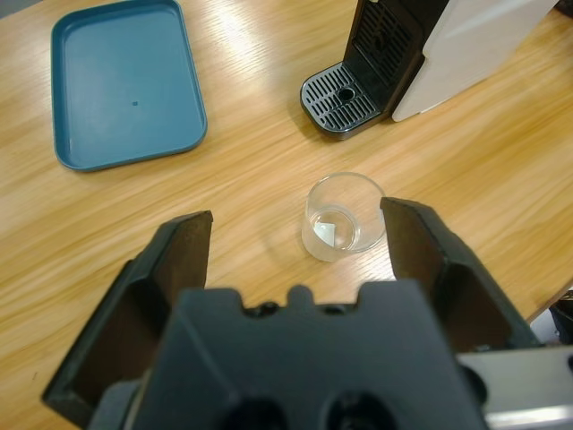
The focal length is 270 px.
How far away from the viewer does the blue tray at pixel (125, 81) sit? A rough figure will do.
Depth: 13 in.
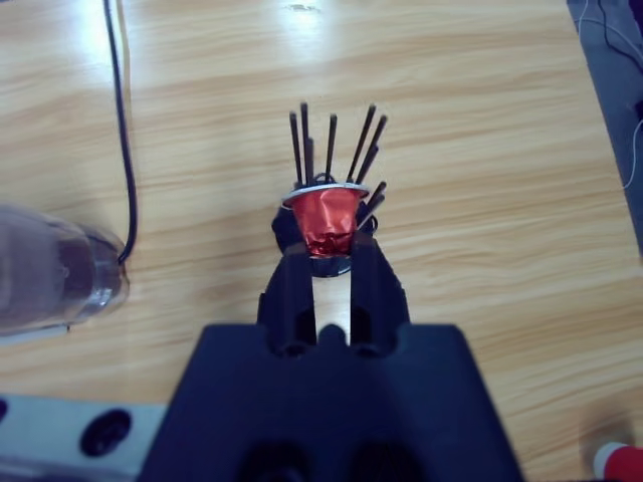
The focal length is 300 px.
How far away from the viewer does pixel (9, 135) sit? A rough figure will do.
Depth: 13 in.
